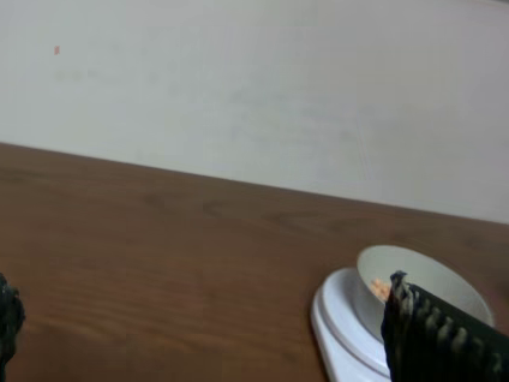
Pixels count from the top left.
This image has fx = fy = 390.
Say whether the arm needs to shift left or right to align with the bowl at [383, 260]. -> Going by the photo, right.
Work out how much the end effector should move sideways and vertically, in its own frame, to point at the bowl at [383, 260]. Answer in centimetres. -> It's 19.1 cm right and 20.3 cm down in the gripper's frame.
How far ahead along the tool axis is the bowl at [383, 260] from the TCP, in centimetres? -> The bowl at [383, 260] is 26.1 cm ahead.
